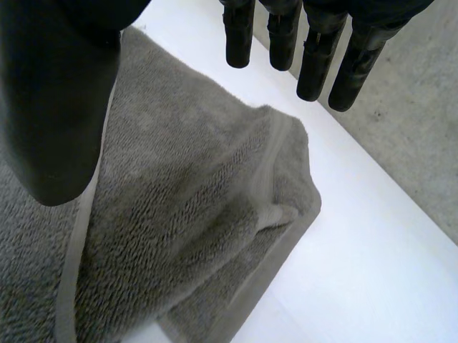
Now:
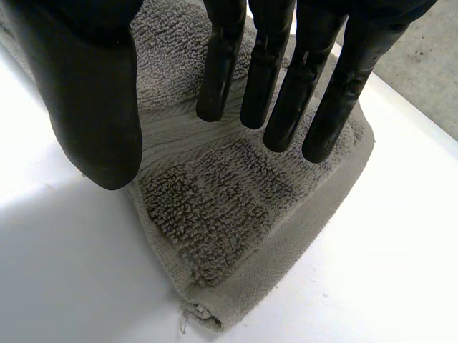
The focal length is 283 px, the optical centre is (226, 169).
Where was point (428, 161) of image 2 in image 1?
[364, 221]
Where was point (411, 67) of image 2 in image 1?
[370, 124]
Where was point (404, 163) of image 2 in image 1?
[340, 227]
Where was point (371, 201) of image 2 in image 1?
[300, 268]
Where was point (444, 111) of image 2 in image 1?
[395, 164]
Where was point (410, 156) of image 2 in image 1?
[348, 219]
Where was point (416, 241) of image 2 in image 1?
[330, 298]
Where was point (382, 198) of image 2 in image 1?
[310, 264]
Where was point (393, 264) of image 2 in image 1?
[304, 319]
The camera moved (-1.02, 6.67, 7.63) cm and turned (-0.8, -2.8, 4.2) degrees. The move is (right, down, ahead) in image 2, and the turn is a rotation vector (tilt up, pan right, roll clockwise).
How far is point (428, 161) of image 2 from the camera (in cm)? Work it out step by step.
Same point in image 1: (364, 221)
Lens distortion: small
Without the rotation = (364, 221) rotated by (0.8, 2.8, -4.2) degrees = (385, 207)
Disparity in y = 207 - 161 = 46 px
Pixels from centre = 207 - 169 = 38 px
Depth = (focal length × move down - pixels from centre × move ahead) / disparity = (283 × 6.67 - 38 × 7.63) / 46 = (1887.61 - 289.94) / 46 = 1597.67 / 46 = 34.7 cm
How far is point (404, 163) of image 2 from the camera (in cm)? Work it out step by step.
Same point in image 1: (340, 227)
Lens distortion: small
Without the rotation = (340, 227) rotated by (0.8, 2.8, -4.2) degrees = (360, 215)
Disparity in y = 215 - 163 = 52 px
Pixels from centre = 215 - 169 = 46 px
Depth = (focal length × move down - pixels from centre × move ahead) / disparity = (283 × 6.67 - 46 × 7.63) / 52 = (1887.61 - 350.98) / 52 = 1536.63 / 52 = 29.6 cm
